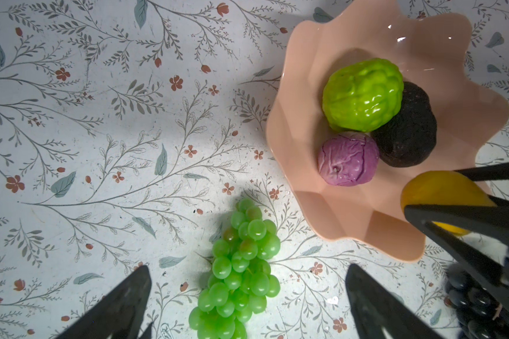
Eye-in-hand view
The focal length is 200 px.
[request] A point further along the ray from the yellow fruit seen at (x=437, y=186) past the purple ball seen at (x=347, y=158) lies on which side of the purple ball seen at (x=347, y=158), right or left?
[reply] left
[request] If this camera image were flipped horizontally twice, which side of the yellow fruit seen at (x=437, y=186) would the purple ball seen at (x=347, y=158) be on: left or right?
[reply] left
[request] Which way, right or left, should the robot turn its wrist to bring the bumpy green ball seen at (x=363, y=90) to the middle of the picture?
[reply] right
